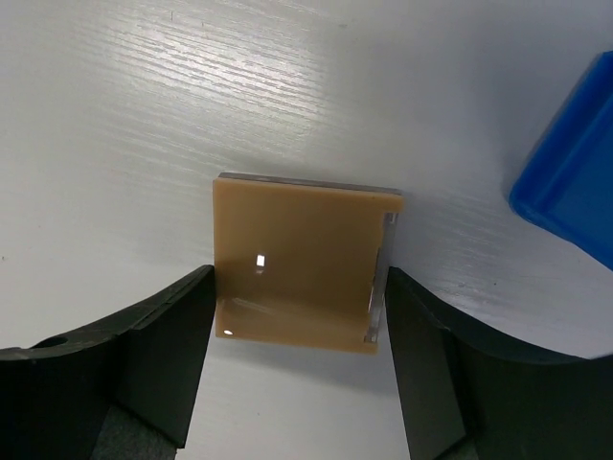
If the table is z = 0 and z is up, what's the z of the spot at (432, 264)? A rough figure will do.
0.00 meters
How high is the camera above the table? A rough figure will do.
0.13 meters
